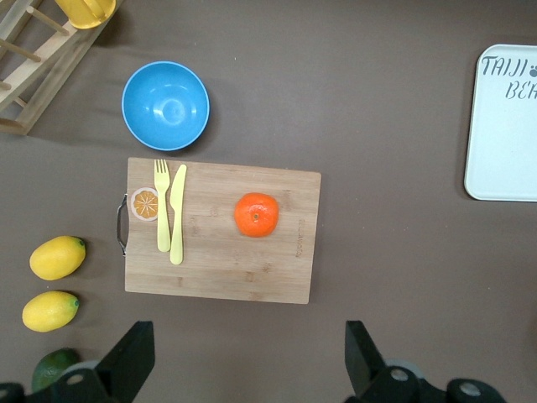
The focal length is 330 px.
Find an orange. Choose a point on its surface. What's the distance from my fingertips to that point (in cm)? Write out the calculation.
Where the fingertips would meet: at (250, 327), depth ≈ 16.4 cm
Orange: at (256, 210), depth ≈ 51.0 cm
Forward = object depth - fingertip depth = 51.0 - 16.4 = 34.6 cm
Right of the fingertips ≈ -1.3 cm
Down from the fingertips ≈ -5.4 cm
Distance = √(forward² + right² + down²) = √(34.6² + (-1.3)² + (-5.4)²) = 35.0 cm
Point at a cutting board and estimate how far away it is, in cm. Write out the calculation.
Location: (228, 264)
Edges: (129, 223), (315, 238)
Apparent size = √((315 - 129)² + (238 - 223)²) = 187 px
Real size ≈ 32.3 cm
Distance = focal length · real size / apparent size = 330 · 32.3 / 187 = 57.0 cm
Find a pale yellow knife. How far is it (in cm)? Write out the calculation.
Location: (178, 188)
Edges: (174, 264), (178, 168)
Apparent size = √((178 - 174)² + (264 - 168)²) = 96 px
Real size ≈ 16.6 cm
Distance = focal length · real size / apparent size = 330 · 16.6 / 96 = 57.1 cm
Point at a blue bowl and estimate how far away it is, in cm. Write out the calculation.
Location: (164, 101)
Edges: (165, 61), (165, 150)
Apparent size = 150 - 61 = 89 px
Real size ≈ 13.5 cm
Distance = focal length · real size / apparent size = 330 · 13.5 / 89 = 50.1 cm
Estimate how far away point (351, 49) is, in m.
0.552
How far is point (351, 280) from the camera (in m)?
0.597
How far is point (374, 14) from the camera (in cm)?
54.8
